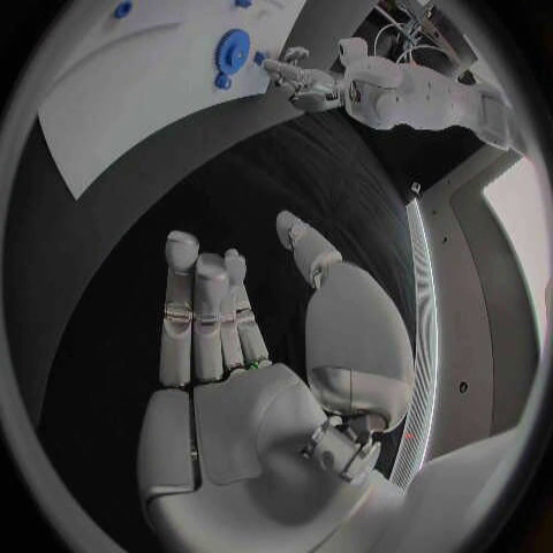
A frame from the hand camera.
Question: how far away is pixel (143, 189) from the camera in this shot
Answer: about 18.4 centimetres

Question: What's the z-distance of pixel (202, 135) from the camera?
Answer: about 22.7 centimetres

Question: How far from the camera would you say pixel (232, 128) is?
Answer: about 28.9 centimetres

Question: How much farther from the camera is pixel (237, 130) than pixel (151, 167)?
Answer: about 14.0 centimetres

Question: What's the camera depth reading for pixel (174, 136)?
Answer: about 17.5 centimetres

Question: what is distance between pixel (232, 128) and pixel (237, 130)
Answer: about 3.1 centimetres

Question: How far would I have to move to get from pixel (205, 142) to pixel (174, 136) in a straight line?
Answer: about 8.8 centimetres

